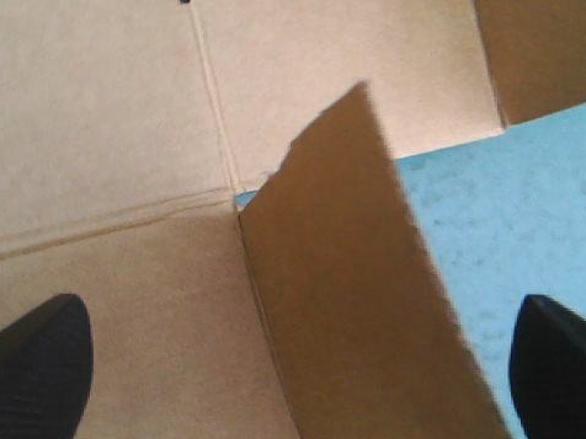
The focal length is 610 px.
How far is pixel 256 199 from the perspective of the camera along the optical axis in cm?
17.1

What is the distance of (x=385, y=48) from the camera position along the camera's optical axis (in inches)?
8.36

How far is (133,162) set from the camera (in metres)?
0.179

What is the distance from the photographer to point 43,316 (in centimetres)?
10.8

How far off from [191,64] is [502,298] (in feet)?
0.447

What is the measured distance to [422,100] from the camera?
216 millimetres

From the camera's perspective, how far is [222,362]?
0.186 meters

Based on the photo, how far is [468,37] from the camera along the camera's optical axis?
225 mm

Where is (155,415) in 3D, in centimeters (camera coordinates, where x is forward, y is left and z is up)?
(17.9, 3.9, -5.6)

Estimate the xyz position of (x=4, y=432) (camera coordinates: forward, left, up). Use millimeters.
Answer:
(93, 42, -31)

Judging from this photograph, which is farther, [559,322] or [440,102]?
[440,102]

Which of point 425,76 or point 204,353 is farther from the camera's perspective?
point 425,76

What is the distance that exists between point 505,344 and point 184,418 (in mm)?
115

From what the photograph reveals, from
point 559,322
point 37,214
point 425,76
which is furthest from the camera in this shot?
point 425,76

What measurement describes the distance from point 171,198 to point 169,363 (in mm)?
48

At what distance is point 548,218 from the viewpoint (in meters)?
0.231

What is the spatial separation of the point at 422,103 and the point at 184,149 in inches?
3.47

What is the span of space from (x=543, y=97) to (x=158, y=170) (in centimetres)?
14.2

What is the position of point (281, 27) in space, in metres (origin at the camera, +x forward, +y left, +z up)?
(0.198, 0.004, 0.064)

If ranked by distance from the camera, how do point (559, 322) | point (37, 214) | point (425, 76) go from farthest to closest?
point (425, 76), point (37, 214), point (559, 322)

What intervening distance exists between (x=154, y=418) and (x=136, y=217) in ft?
0.189

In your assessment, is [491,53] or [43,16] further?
[491,53]

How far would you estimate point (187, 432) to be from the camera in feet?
0.595
